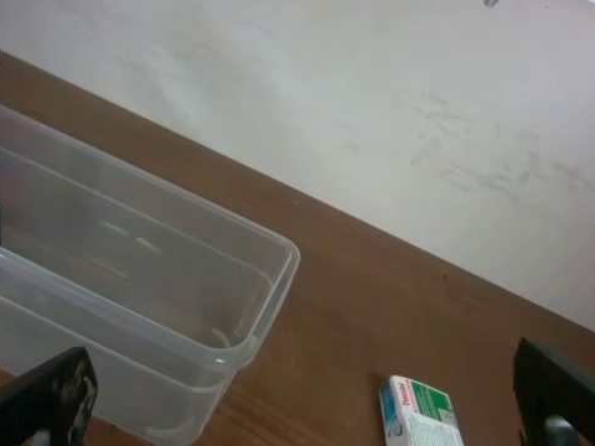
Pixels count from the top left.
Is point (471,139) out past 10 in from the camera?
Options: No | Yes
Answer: Yes
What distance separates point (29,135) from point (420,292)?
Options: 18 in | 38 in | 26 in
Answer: 18 in
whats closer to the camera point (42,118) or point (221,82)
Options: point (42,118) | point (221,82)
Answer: point (42,118)
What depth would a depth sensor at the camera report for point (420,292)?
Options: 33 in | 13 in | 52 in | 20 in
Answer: 20 in
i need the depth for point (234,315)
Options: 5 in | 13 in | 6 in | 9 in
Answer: 13 in
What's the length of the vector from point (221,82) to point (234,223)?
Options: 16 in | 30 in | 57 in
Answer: 16 in
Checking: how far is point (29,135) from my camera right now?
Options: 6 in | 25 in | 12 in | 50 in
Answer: 12 in
